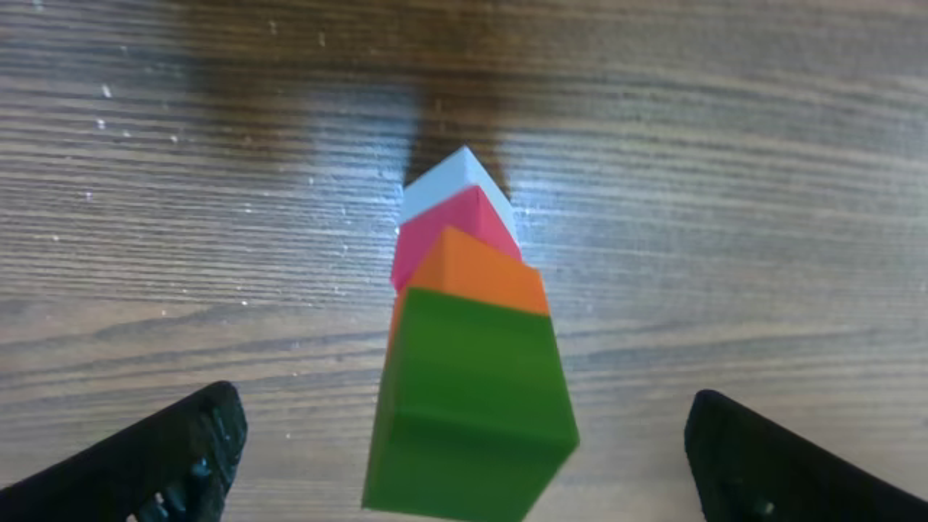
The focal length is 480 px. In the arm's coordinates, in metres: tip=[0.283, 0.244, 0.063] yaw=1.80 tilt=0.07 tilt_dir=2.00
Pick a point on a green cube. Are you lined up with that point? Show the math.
Green cube: pixel (474, 441)
Going straight down, the gripper lands at: (464, 223)
Error right in the image: about 0.002 m
Error up in the image: about 0.020 m, after correcting for the viewing angle (in raw pixels, the point is below the landing spot)
Image right, in the arm's axes = (cos(yaw), sin(yaw)) = (cos(1.80), sin(1.80)) = (-0.227, 0.974)
Image up, in the arm's axes = (-sin(yaw), cos(yaw)) = (-0.974, -0.227)
Move = error right * image right + error up * image up = 0.002 * (-0.227, 0.974) + 0.020 * (-0.974, -0.227) = (-0.020, -0.003) m
New position = tip + move = (0.283, 0.244) + (-0.020, -0.003) = (0.263, 0.241) m
Distance to move = sqrt((-0.020)^2 + (-0.003)^2) = 0.02022 m
Lined up (within 0.02 m)? 0.02022 >= 0.02, so no
